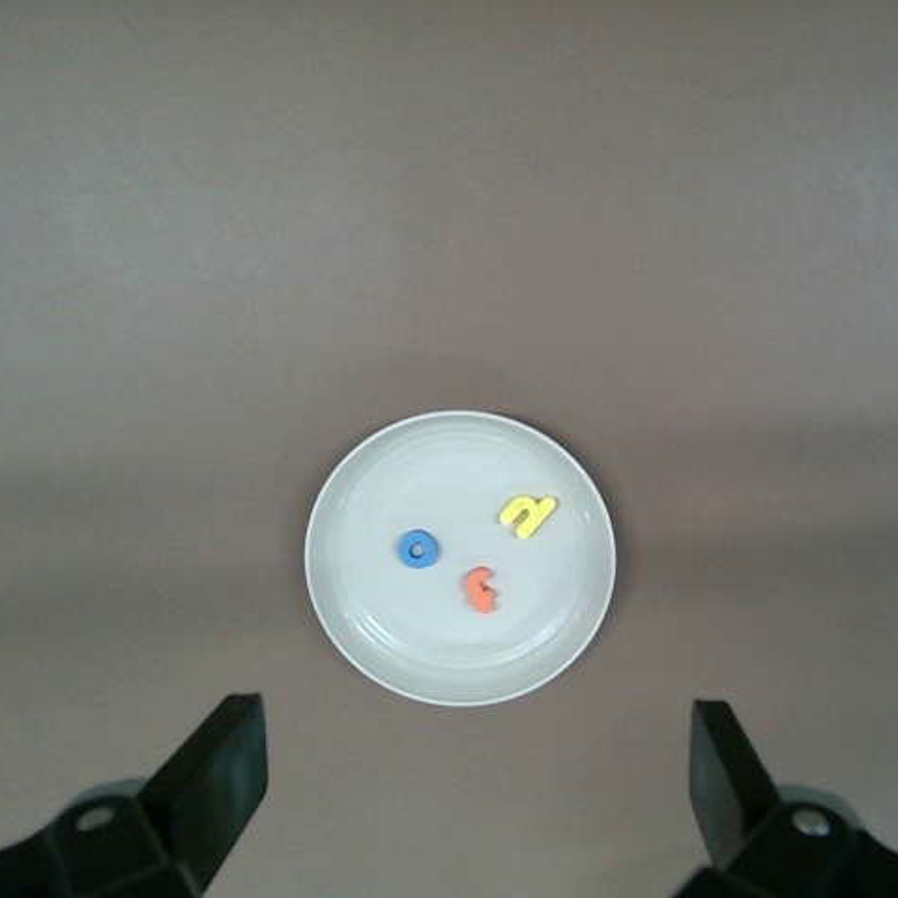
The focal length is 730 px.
what sideways move puts the gripper in line with the plate @ column 459, row 552? (in cm) Tell me briefly.
Close to 3.5 centimetres to the left.
Checking: how far is the plate @ column 459, row 552 from my camera right now? (in cm) Tell me briefly.
Looks like 48.2 centimetres.
